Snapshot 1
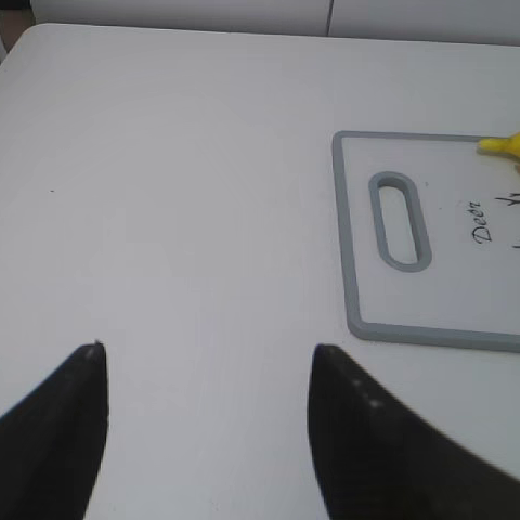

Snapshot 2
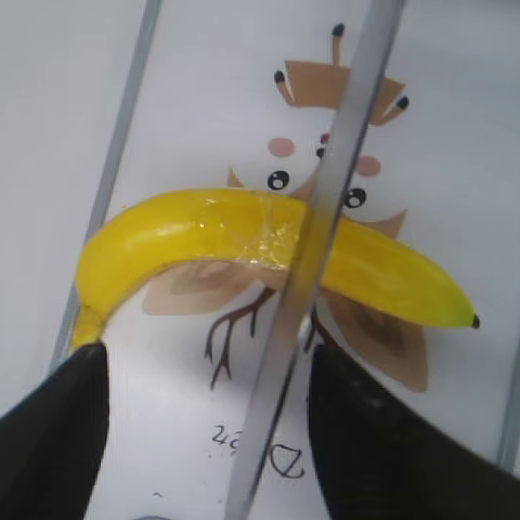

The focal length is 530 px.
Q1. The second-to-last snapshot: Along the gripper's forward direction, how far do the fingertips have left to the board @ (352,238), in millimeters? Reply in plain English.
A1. The approach depth from the fingertips to the board @ (352,238) is about 310 mm.

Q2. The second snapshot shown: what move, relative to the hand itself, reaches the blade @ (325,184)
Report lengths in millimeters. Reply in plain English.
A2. The displacement from the fingertips to the blade @ (325,184) in the end-effector frame is 59 mm right, 9 mm up and 151 mm forward.

